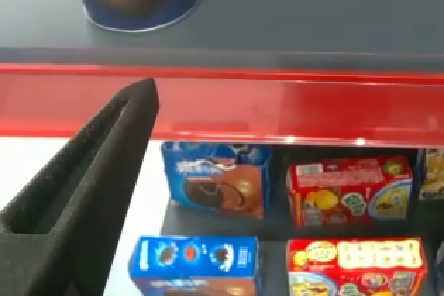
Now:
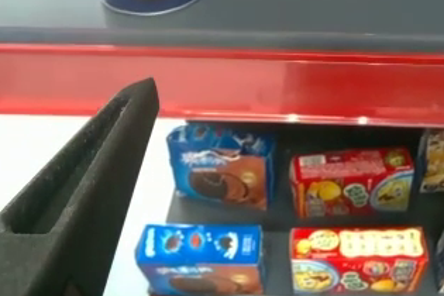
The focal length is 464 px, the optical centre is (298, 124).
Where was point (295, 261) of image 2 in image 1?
[292, 273]
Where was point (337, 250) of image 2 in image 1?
[335, 261]
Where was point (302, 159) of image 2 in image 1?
[299, 168]
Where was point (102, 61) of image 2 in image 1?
[86, 81]
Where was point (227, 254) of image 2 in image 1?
[223, 266]
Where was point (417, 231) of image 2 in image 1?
[416, 242]
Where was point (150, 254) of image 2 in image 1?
[144, 267]
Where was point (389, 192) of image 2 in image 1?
[388, 200]
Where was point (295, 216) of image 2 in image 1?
[292, 225]
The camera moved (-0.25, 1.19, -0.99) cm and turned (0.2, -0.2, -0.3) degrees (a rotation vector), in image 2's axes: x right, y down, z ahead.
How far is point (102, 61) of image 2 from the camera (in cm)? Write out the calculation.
In image 1: (86, 81)
Lens distortion: small
Without the rotation = (86, 81) rotated by (-0.2, 0.2, 0.3) degrees = (88, 82)
Parallax in y = 82 − 61 = 21 px
Pixels from centre = 82 − 124 = -42 px
Depth = (focal length × move down − pixels from centre × move ahead) ÷ parallax = (464 × 1.19 − (-42) × (-0.99)) ÷ 21 = (552.16 − 41.58) ÷ 21 = 510.58 ÷ 21 = 24.3 cm
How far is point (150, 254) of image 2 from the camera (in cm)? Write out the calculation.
In image 1: (144, 267)
Lens distortion: small
Without the rotation = (144, 267) rotated by (-0.2, 0.2, 0.3) degrees = (145, 268)
Parallax in y = 268 − 254 = 14 px
Pixels from centre = 268 − 124 = 144 px
Depth = (focal length × move down − pixels from centre × move ahead) ÷ parallax = (464 × 1.19 − 144 × (-0.99)) ÷ 14 = (552.16 − (-142.56)) ÷ 14 = 694.72 ÷ 14 = 49.6 cm
